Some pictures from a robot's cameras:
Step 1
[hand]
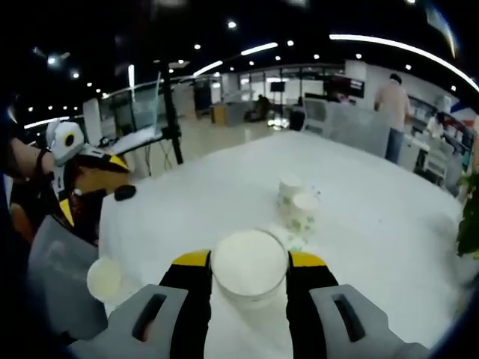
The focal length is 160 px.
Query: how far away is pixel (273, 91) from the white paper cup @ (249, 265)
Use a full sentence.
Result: A straight line from the white paper cup @ (249, 265) to pixel (273, 91) would be 489.0 cm long.
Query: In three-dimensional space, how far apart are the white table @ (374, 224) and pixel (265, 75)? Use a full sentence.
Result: The Euclidean distance from the white table @ (374, 224) to pixel (265, 75) measures 620.9 cm.
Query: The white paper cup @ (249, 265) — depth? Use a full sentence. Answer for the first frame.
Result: The range from the camera to the white paper cup @ (249, 265) is 9.2 cm.
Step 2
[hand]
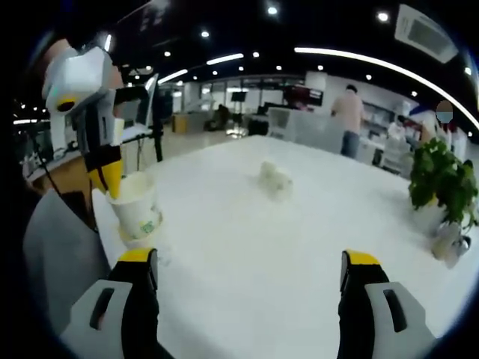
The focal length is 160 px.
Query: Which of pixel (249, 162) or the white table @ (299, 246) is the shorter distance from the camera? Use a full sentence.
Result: Comparing pixel (249, 162) and the white table @ (299, 246), the smaller distance from the camera belongs to the white table @ (299, 246).
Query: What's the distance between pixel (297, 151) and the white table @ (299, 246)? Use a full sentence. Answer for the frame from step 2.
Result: As the crow flies, pixel (297, 151) to the white table @ (299, 246) is 71.6 cm.
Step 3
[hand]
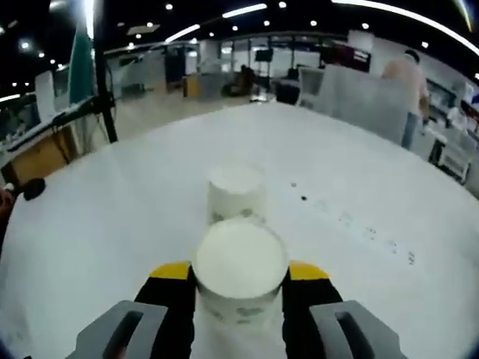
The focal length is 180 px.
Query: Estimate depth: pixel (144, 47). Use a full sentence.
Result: Pixel (144, 47) has a depth from the camera of 427.9 cm.
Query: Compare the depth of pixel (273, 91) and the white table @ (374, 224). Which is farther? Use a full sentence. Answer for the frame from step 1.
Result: Comparing how far pixel (273, 91) and the white table @ (374, 224) are from the camera, the farther is pixel (273, 91).
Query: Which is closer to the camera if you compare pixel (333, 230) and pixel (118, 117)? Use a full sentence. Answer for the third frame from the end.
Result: Depth-wise, of pixel (333, 230) and pixel (118, 117), the nearer is pixel (333, 230).
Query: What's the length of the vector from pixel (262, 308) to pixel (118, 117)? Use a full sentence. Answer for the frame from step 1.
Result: The distance from pixel (262, 308) to pixel (118, 117) is 637.1 cm.
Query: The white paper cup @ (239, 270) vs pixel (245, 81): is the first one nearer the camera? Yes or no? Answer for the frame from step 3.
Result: yes
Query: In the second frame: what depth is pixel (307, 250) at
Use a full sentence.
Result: In camera coordinates, pixel (307, 250) has a depth of 27.0 cm.
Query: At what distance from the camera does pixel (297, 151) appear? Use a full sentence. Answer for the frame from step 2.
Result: In camera coordinates, pixel (297, 151) has a depth of 89.7 cm.
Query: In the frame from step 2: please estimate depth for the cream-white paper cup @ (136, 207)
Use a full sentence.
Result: The z-distance from the camera to the cream-white paper cup @ (136, 207) is 14.3 cm.
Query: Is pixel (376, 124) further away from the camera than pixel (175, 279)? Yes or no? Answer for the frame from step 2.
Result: yes
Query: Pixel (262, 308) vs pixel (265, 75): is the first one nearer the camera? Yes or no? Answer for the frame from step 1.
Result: yes
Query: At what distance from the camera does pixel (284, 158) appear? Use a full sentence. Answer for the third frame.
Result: Relative to the camera, pixel (284, 158) sits at a depth of 37.0 cm.
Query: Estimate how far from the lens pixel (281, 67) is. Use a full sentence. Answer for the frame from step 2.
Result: The camera sees pixel (281, 67) at a depth of 441.8 cm.
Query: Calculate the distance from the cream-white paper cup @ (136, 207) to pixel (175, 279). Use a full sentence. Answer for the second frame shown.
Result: As the crow flies, the cream-white paper cup @ (136, 207) to pixel (175, 279) is 13.7 cm.
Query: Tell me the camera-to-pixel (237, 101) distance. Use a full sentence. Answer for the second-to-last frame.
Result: The range from the camera to pixel (237, 101) is 448.8 cm.
